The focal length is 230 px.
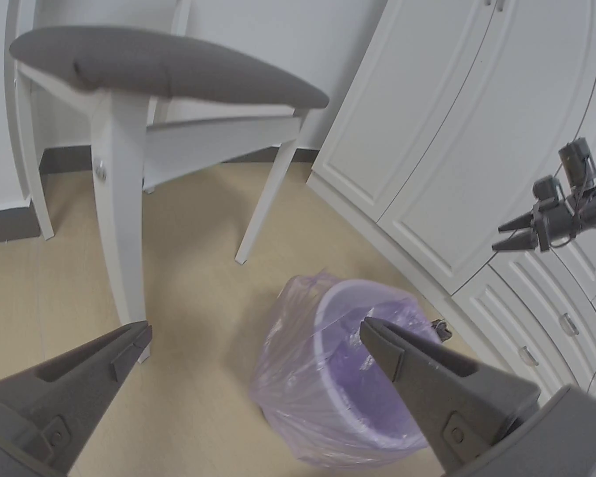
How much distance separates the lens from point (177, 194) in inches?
25.62

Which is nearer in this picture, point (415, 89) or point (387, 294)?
point (387, 294)

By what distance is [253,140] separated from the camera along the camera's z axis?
0.235 metres

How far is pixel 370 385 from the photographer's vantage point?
32.5cm

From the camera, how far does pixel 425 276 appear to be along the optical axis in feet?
2.750

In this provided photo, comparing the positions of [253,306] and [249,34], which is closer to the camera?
[253,306]

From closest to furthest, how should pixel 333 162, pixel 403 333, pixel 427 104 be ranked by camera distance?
pixel 403 333
pixel 427 104
pixel 333 162

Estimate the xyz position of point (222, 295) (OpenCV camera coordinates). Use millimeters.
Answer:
(-166, 132, 489)

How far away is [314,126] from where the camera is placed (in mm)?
1159

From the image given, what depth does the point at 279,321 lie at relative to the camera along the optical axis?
0.978 feet

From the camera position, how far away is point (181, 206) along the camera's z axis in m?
0.624

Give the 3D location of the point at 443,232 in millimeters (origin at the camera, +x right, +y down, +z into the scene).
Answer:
(515, -11, 759)

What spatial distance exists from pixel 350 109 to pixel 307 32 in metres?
0.367

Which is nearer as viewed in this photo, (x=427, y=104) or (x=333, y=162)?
(x=427, y=104)

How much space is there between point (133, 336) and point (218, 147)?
0.524 feet

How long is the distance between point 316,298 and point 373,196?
0.710m

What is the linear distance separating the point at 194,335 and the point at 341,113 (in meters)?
0.957

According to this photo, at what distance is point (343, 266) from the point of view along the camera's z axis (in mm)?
775

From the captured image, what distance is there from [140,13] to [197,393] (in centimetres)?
90.0

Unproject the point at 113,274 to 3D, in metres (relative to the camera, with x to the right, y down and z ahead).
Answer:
(-0.161, 0.037, 0.160)

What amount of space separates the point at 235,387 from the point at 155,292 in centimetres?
24.7

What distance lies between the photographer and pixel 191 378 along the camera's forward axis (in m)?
0.339

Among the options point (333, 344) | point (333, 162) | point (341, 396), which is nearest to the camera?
point (341, 396)
